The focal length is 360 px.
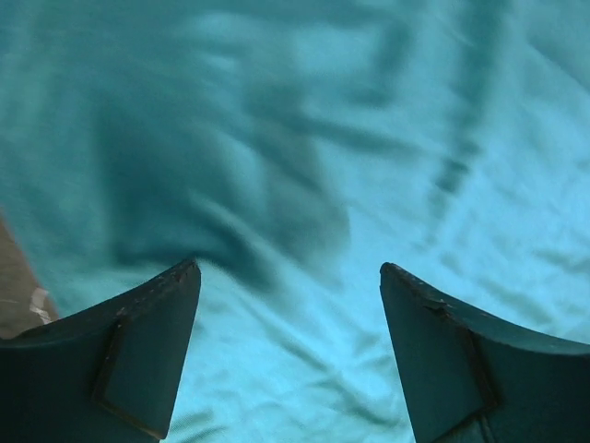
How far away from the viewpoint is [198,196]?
0.147 metres

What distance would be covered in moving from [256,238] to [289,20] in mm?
89

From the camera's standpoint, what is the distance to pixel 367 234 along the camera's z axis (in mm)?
178

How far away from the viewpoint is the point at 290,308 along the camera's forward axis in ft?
0.579

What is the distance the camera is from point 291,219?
16.3 centimetres

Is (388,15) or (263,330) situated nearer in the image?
(388,15)

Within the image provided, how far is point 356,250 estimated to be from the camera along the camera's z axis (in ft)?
0.585

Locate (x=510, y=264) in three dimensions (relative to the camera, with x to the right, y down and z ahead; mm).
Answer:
(130, 24, 217)

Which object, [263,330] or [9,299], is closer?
[9,299]

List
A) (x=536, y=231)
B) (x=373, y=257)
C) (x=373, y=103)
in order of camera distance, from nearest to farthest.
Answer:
(x=373, y=103)
(x=373, y=257)
(x=536, y=231)

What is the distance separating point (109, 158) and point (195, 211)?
0.038 m

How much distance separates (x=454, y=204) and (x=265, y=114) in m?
0.111

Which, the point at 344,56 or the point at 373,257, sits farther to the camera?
the point at 373,257

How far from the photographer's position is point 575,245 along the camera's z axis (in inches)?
9.11

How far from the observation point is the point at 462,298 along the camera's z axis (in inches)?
8.35

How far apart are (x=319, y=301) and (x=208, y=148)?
9.1cm

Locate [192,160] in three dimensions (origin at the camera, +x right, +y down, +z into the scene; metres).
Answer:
(-0.041, -0.026, 0.142)

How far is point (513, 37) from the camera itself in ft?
0.564

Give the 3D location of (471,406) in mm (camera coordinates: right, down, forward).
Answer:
(36, 37, 72)

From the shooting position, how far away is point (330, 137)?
15.8cm

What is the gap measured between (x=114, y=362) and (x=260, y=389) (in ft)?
0.405

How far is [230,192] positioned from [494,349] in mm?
114

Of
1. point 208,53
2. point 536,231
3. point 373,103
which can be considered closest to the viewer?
point 208,53
